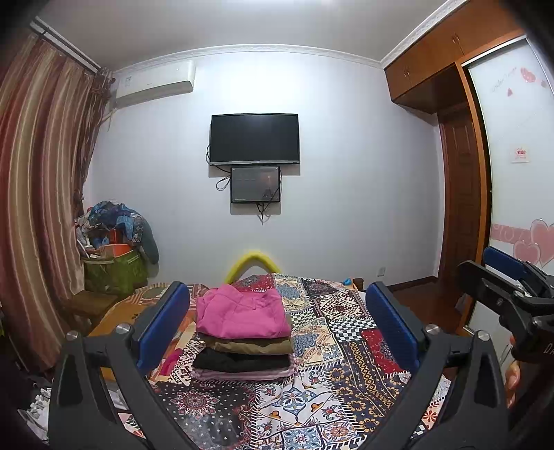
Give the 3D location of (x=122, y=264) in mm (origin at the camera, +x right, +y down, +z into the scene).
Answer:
(-1171, 307, 1265)

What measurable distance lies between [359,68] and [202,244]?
7.776 feet

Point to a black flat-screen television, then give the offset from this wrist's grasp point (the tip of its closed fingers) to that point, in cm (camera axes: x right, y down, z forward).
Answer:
(254,138), offset (-19.0, -72.0, 148.2)

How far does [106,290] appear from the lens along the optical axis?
4.001 feet

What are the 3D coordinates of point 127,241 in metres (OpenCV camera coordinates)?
(-1.232, 0.147, 1.416)

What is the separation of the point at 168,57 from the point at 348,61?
186.1cm

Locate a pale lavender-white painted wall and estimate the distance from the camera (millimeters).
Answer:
[346,155], 1786 millimeters

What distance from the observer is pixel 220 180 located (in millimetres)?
1698

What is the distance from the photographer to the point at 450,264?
177.9 cm

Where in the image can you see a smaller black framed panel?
(255, 184)

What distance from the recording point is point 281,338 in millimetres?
480

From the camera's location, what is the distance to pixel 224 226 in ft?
5.740

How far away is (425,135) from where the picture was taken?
1.865 metres

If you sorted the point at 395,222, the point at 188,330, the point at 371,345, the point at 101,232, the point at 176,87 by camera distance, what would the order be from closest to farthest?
1. the point at 371,345
2. the point at 188,330
3. the point at 101,232
4. the point at 176,87
5. the point at 395,222

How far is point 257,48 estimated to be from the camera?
1.543 meters

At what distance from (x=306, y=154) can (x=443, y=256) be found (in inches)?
76.61

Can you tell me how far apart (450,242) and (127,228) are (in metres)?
3.156

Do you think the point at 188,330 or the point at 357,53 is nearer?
the point at 188,330

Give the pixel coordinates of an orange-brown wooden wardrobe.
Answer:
(440, 52)

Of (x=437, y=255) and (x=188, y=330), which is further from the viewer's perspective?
(x=437, y=255)

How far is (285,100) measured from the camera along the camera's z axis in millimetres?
1662
